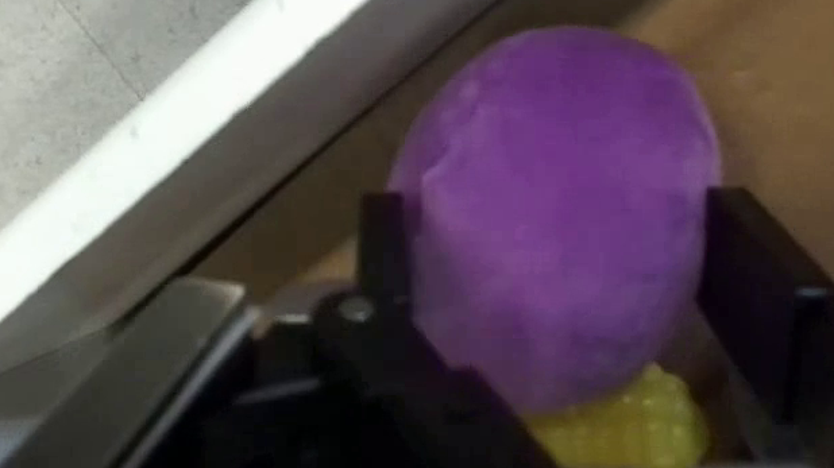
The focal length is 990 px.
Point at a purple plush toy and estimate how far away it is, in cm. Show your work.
Position in the image: (551, 180)
Edge pixels: (526, 32), (600, 396)
Apparent span = √((600 - 526)² + (396 - 32)²) = 371 px
Actual span ≈ 6.1 cm
Depth = focal length · actual span / apparent span = 990 · 6.1 / 371 = 16.3 cm
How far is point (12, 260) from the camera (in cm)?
16.2
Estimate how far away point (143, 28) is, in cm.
75.2
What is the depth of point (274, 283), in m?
0.227
